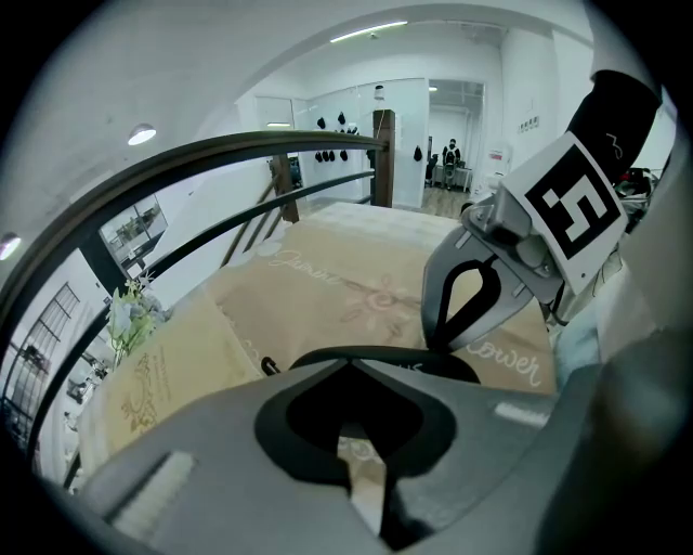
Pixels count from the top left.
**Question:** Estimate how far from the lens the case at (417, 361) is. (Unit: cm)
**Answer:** Estimated at 11.8 centimetres.

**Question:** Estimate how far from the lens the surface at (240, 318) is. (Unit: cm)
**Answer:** Estimated at 20.2 centimetres.

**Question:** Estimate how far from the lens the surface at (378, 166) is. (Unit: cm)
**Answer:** Estimated at 109.5 centimetres.

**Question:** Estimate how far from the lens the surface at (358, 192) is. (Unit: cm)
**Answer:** Estimated at 322.2 centimetres.

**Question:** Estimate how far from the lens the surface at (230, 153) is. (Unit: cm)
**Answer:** Estimated at 29.9 centimetres.

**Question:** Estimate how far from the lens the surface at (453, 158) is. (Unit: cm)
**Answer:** Estimated at 317.7 centimetres.

